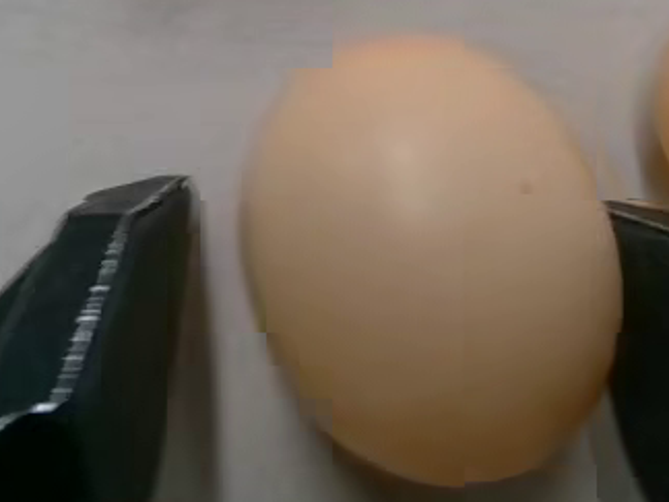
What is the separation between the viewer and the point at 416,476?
0.084 metres

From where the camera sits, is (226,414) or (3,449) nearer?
(3,449)

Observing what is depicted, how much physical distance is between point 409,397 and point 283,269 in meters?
0.017

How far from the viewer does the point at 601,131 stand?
0.113 meters

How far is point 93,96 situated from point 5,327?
1.92 inches

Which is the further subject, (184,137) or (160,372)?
(184,137)

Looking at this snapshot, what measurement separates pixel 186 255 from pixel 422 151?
0.037 m

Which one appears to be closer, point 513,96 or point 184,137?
point 513,96

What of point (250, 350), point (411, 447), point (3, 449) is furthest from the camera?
point (250, 350)

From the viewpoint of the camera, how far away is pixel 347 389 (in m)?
0.080

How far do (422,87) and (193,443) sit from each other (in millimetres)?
50

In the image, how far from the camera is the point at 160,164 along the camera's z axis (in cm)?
10.6

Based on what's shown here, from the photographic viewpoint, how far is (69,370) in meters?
0.063

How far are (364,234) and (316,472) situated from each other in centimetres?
3.5

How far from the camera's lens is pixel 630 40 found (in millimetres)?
117

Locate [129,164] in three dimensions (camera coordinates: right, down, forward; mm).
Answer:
(-27, -11, 105)

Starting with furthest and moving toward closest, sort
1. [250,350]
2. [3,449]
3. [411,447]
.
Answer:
1. [250,350]
2. [411,447]
3. [3,449]

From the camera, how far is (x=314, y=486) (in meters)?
0.099

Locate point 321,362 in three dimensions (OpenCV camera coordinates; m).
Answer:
(-0.001, 0.011, 0.080)

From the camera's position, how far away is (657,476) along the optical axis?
8.2cm

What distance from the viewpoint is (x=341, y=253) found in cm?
7.8

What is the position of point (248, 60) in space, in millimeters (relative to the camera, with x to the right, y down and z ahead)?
(-12, -26, 110)

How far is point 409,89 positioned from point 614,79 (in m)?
0.047
